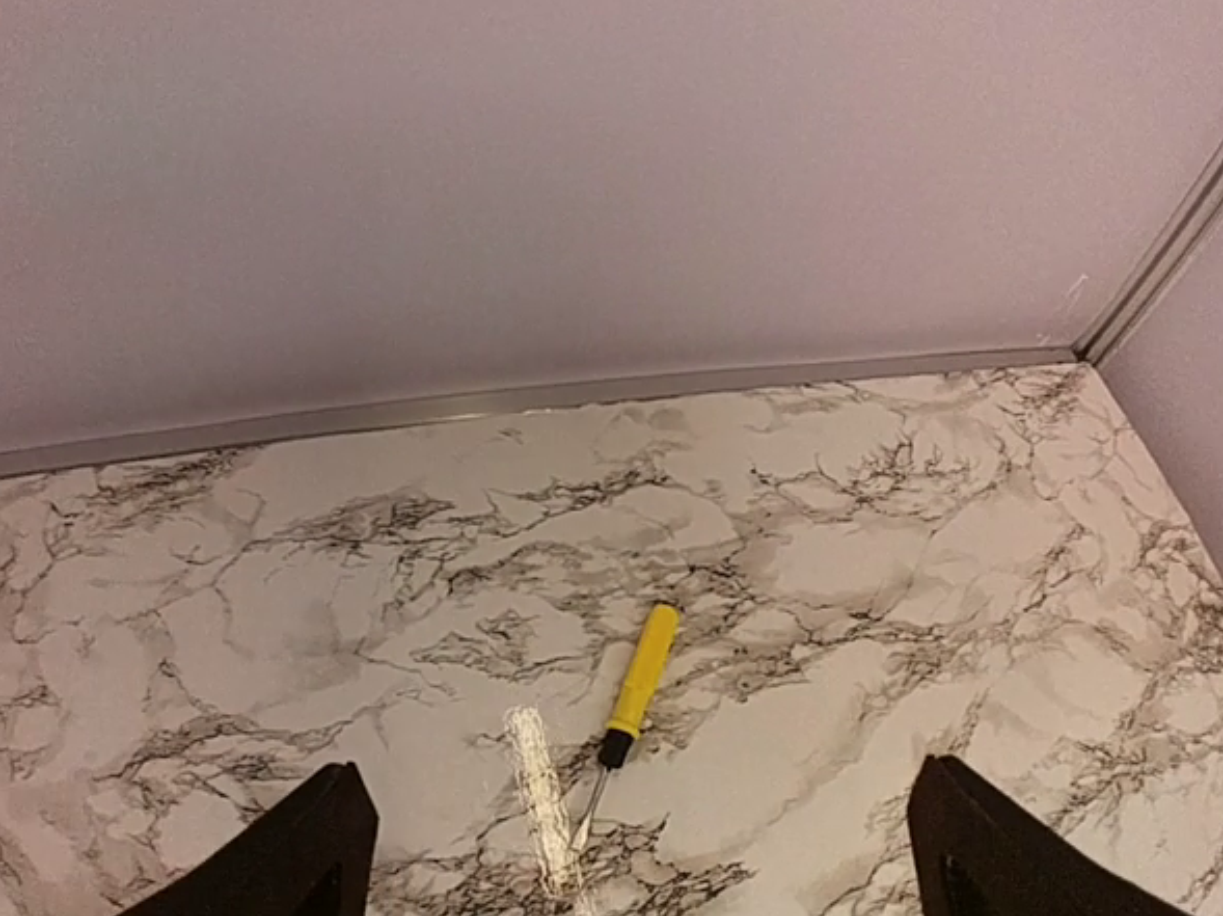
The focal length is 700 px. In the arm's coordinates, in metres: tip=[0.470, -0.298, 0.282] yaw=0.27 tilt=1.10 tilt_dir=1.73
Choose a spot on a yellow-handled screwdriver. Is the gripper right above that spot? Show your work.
Yellow-handled screwdriver: pixel (659, 628)
Spot straight below the gripper: (532, 882)
Error right in the picture ≈ 0.063 m
Error up in the picture ≈ 0.142 m
Picture right, in the arm's axes = (cos(yaw), sin(yaw)) = (cos(0.27), sin(0.27)) = (0.964, 0.267)
Picture up, in the arm's axes = (-sin(yaw), cos(yaw)) = (-0.267, 0.964)
Move = error right × picture right + error up × picture up = 0.063 × (0.964, 0.267) + 0.142 × (-0.267, 0.964) = (0.023, 0.154) m
New position = tip + move = (0.470, -0.298) + (0.023, 0.154) = (0.493, -0.144) m
Distance to move = √(0.023² + 0.154²) = 0.156 m
Lined up (within 0.02 m)? 0.156 ≥ 0.02, so no
